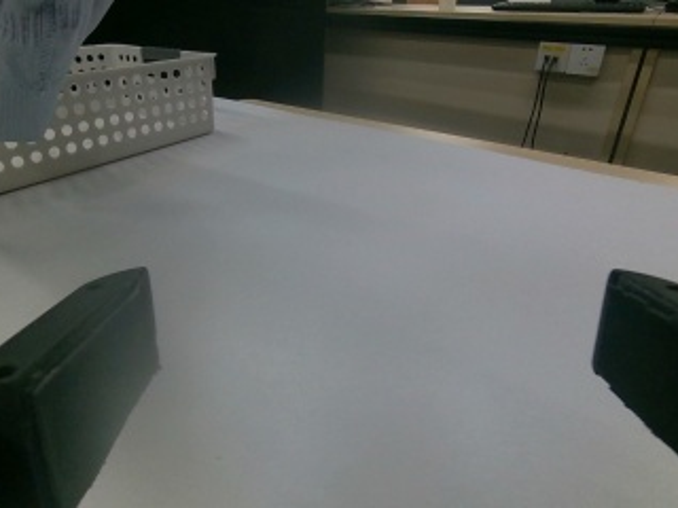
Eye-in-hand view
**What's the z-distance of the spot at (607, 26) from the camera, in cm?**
approximately 121 cm

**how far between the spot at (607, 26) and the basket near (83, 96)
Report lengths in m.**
approximately 1.32 m

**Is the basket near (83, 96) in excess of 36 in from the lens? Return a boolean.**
false

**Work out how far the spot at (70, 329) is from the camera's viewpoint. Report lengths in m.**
approximately 0.07 m

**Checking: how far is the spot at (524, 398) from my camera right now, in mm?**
approximately 191 mm

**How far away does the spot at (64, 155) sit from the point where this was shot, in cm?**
approximately 39 cm

